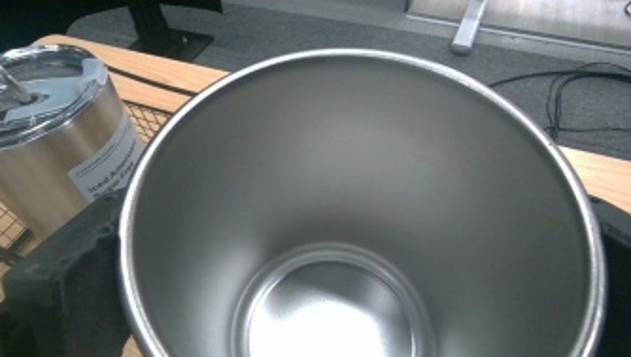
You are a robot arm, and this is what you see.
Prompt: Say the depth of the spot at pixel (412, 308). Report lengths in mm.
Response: About 106 millimetres

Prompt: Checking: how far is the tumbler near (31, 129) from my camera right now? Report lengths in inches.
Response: About 7.6 inches

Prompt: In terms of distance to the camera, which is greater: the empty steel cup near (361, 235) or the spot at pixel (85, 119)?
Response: The spot at pixel (85, 119)

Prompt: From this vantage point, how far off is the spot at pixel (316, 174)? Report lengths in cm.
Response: About 10.2 centimetres

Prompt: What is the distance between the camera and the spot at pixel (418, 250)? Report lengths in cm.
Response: About 10.4 centimetres

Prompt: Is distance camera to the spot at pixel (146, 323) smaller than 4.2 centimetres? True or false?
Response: False

